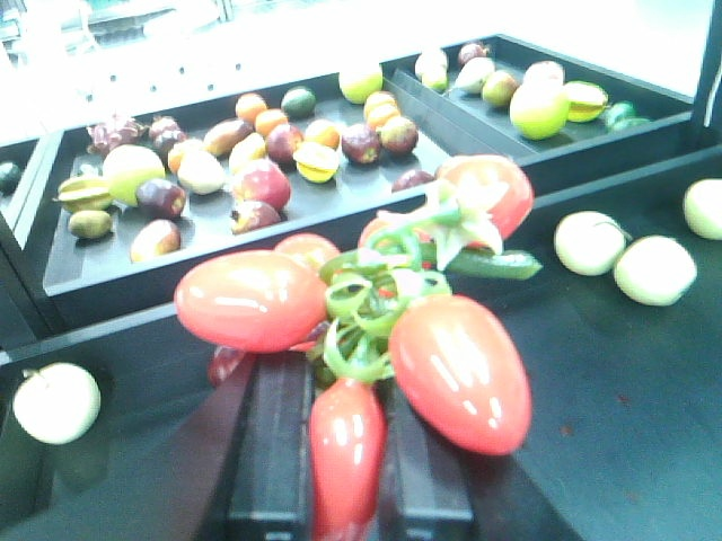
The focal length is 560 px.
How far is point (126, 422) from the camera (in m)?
0.65
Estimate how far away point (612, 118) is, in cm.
106.5
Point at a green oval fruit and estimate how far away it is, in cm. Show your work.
Location: (86, 224)
Opposite edges: (90, 210), (90, 238)
Apparent span = 238 − 210 = 28 px
Real span ≈ 5.1 cm
Distance from the camera = focal length × real span ÷ apparent span = 560 × 5.1 ÷ 28 = 102.0 cm
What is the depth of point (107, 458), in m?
0.61
